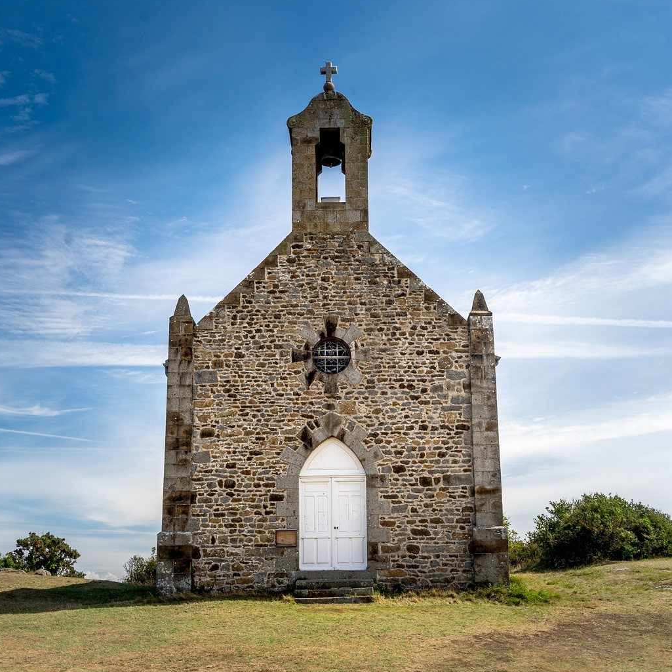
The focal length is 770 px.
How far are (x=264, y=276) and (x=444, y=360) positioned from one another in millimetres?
4047

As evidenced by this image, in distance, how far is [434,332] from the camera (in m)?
15.5

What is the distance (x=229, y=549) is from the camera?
569 inches

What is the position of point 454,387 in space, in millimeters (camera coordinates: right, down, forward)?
(2341, 1025, 15206)

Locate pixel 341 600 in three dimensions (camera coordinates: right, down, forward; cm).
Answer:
(9, 465, 1342)

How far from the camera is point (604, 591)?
48.5 ft

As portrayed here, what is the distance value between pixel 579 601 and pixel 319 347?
678cm

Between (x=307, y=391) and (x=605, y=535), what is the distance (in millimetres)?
9037

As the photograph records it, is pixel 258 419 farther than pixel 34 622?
Yes

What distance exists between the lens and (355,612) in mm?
12217

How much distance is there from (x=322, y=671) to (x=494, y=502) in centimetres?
709

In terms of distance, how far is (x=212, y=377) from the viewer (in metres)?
15.3

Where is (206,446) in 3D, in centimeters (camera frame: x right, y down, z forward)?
(-252, 215, 1493)

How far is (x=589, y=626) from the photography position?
11588 millimetres

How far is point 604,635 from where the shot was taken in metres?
10.9

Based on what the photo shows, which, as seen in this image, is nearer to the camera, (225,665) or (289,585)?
(225,665)

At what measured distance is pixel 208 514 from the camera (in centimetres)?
1461

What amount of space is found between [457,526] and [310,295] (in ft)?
17.7

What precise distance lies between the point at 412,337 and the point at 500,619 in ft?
18.7

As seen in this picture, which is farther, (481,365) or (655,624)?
(481,365)

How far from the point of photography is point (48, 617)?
12501mm

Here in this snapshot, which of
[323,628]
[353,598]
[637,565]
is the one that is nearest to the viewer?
[323,628]

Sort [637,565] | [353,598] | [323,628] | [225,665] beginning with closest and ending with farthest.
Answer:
[225,665]
[323,628]
[353,598]
[637,565]
